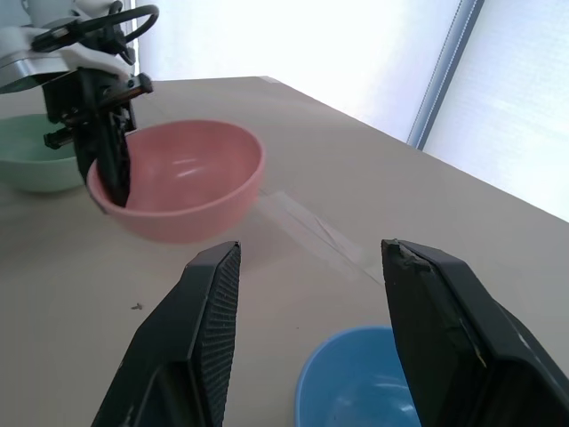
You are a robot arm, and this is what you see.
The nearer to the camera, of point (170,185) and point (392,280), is point (392,280).
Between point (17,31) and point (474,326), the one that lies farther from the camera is point (17,31).
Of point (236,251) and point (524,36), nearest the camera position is point (236,251).
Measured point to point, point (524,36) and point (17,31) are 99 centimeters apart.
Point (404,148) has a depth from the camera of 77 centimeters.
